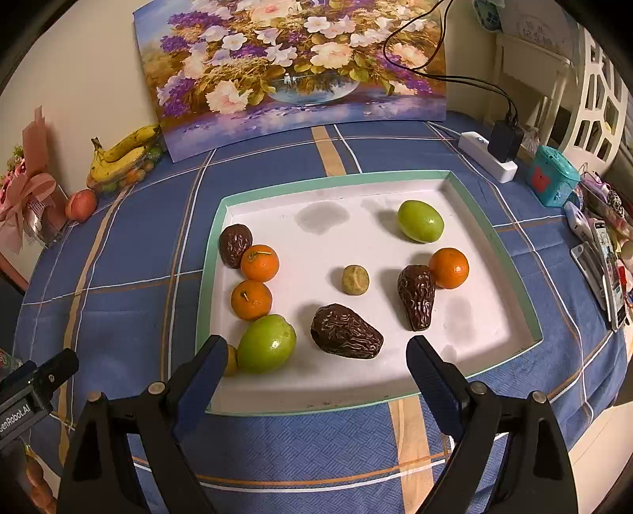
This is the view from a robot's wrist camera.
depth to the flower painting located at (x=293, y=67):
12 inches
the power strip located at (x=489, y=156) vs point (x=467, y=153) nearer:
The power strip located at (x=489, y=156)
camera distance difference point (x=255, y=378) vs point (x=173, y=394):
5 inches
